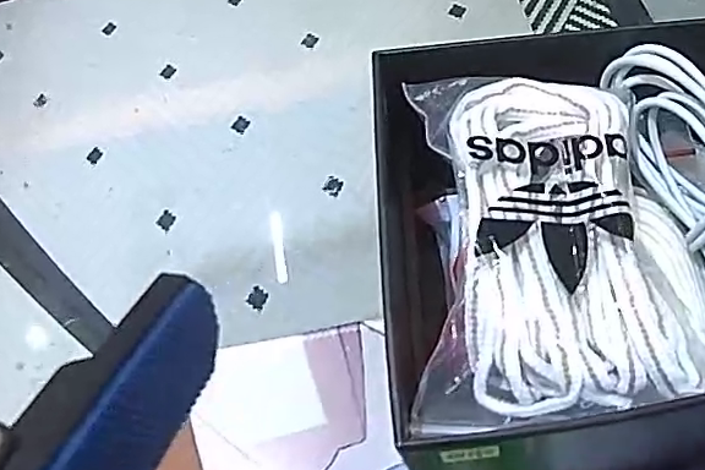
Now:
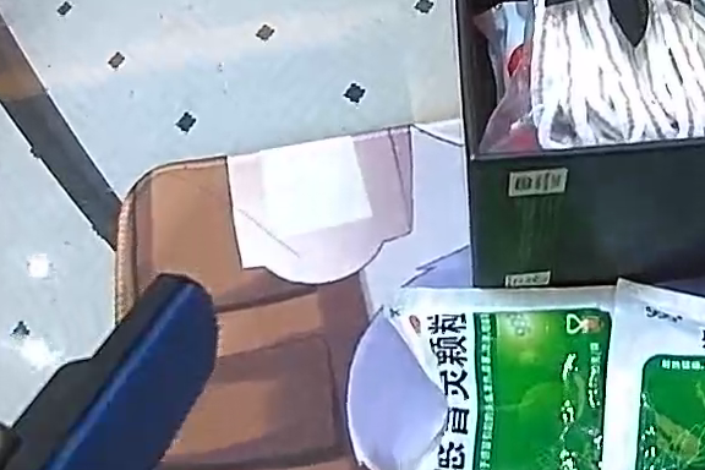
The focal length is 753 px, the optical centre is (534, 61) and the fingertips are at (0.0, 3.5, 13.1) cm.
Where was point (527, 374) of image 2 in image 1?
out of view
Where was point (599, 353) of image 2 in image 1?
out of view
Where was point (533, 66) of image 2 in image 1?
[467, 311]
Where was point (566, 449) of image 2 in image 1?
out of view
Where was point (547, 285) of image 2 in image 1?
out of view
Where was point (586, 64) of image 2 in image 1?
[521, 314]
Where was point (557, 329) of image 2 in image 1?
out of view
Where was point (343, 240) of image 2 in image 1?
[299, 448]
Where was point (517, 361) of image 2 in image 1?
out of view
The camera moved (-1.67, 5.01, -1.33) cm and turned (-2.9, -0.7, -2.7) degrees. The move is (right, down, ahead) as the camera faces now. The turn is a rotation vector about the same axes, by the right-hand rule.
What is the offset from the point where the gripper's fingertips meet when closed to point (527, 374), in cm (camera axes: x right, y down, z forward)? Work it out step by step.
In image 1: out of view, so can't triangulate
Depth: about 18.6 cm
Right of the camera: about -0.2 cm
Down from the camera: about 8.2 cm
Offset = (right, down, depth) - fingertips = (-0.2, 8.2, 18.6) - (0.0, 3.5, 13.1) = (-0.2, 4.7, 5.5) cm
Between the fingers? no
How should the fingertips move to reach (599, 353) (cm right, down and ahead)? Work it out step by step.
In image 1: out of view, so can't triangulate
Depth: about 19.3 cm
Right of the camera: about 1.8 cm
Down from the camera: about 7.9 cm
Offset = (right, down, depth) - fingertips = (1.8, 7.9, 19.3) - (0.0, 3.5, 13.1) = (1.8, 4.4, 6.2) cm
Between the fingers? no
